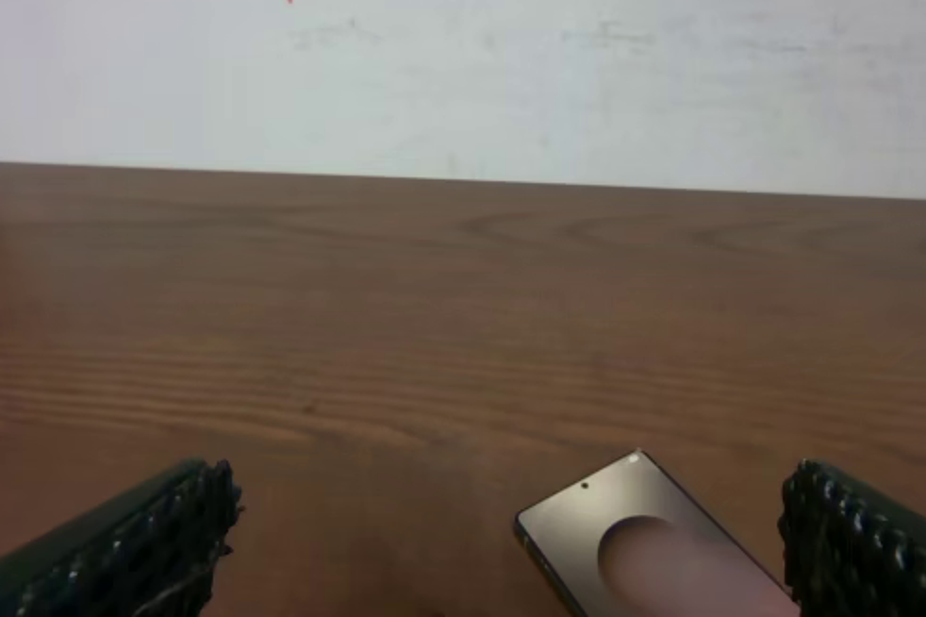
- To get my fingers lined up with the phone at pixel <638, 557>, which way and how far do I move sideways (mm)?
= 55 right
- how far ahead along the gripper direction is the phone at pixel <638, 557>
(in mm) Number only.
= 110
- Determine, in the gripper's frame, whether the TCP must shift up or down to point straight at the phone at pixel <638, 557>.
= down
